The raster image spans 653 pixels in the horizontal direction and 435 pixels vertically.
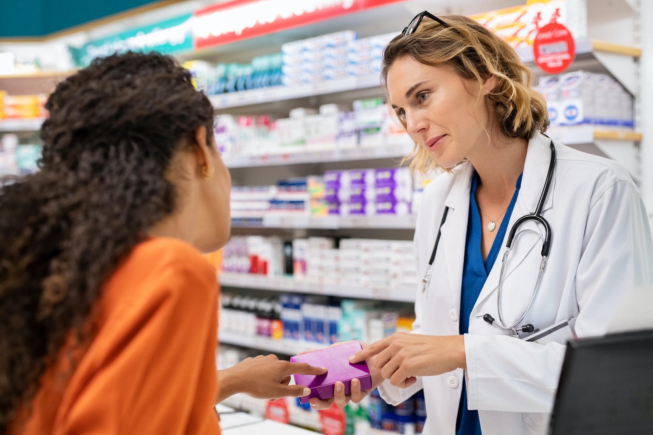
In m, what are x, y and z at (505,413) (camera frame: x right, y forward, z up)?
(0.49, 1.52, -0.54)

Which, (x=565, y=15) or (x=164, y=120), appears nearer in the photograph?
(x=164, y=120)

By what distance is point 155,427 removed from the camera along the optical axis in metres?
0.75

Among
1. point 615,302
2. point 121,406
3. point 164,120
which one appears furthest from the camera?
point 615,302

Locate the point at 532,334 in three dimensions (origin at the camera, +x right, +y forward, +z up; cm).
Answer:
(55, 148, -31)

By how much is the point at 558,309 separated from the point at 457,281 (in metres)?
0.31

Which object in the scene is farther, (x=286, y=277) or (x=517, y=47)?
(x=286, y=277)

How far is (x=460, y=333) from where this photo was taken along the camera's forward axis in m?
1.73

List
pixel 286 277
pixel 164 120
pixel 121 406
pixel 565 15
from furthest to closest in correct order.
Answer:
pixel 286 277 → pixel 565 15 → pixel 164 120 → pixel 121 406

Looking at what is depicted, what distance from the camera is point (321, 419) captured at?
360 cm

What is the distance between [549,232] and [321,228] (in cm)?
264

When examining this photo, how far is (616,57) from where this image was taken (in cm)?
254

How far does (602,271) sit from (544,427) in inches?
17.2

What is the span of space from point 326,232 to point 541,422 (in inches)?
105

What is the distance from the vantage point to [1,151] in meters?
5.50

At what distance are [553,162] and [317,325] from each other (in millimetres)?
2262

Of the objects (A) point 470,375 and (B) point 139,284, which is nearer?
(B) point 139,284

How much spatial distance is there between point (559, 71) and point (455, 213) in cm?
107

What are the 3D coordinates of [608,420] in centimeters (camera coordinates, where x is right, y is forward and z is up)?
(35, 69, -25)

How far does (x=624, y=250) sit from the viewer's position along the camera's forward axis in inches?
54.6

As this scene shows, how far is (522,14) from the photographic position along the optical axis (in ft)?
8.64

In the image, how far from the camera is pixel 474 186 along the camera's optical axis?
1890 millimetres

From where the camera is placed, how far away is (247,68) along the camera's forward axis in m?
3.96
